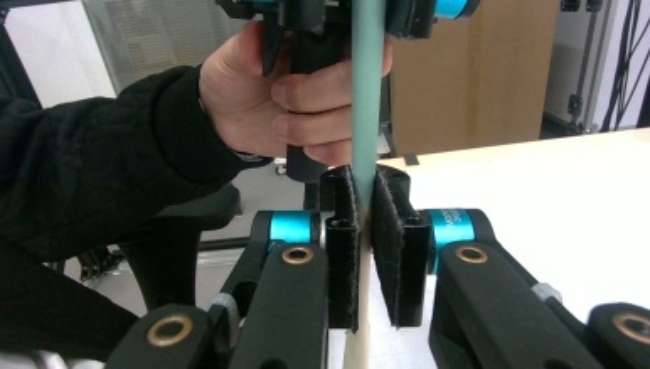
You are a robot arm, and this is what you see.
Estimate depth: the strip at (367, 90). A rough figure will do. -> about 9 centimetres
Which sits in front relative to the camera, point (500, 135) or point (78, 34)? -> point (500, 135)
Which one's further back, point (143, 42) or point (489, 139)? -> point (143, 42)
